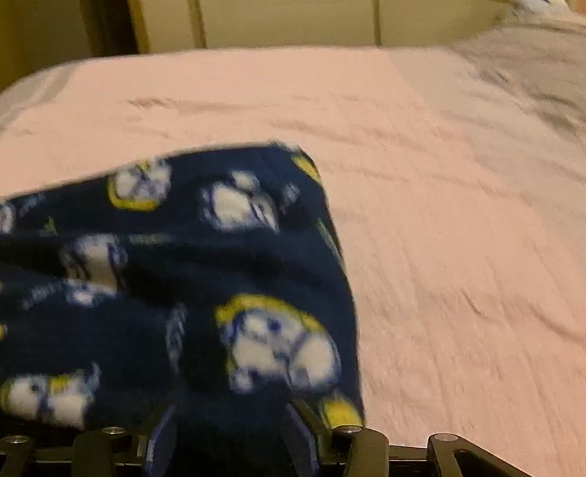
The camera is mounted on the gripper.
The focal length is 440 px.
By my estimate, the spot at pixel (242,118) is 715 millimetres from the camera.
The camera's distance to the spot at pixel (158,198) comes out to 300 millimetres.
From the camera, the spot at pixel (419,184) is more distant than the spot at pixel (72,227) by 210 millimetres.
The depth of the spot at pixel (455,58) is 1092 millimetres.
Checking the spot at pixel (310,86) against the spot at pixel (456,198), the one with less depth is the spot at pixel (456,198).
The segment joining the spot at pixel (456,198) and the spot at pixel (419,184) has a length of 48 millimetres.
